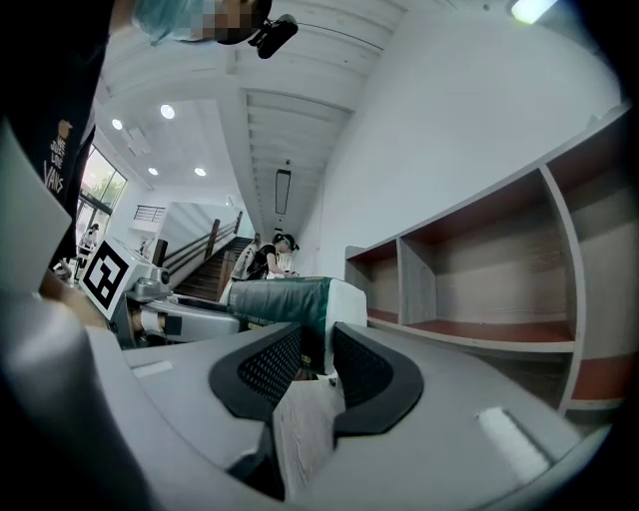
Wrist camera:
1. How far does the pack near (284, 298) lie from the point of view of this shot?
0.12 meters
2. What is the true 3D distance from the pack near (284, 298) to pixel (279, 226)?
4.24 meters
3. What's the camera's distance to pixel (347, 143)?
1.24 meters
4. What is the distance between the camera and pixel (341, 112)?
1.26 meters
5. What's the length of the vector from pixel (341, 112) to pixel (376, 216)?
1.42 meters
6. Check the photo: how much farther is pixel (297, 156) than pixel (376, 216)?
1.22 meters
7. From this vantage point, how far off is pixel (279, 226)?
4.14 meters
8. Where along the depth axis is pixel (190, 270), counting from the camera?
3.05 meters
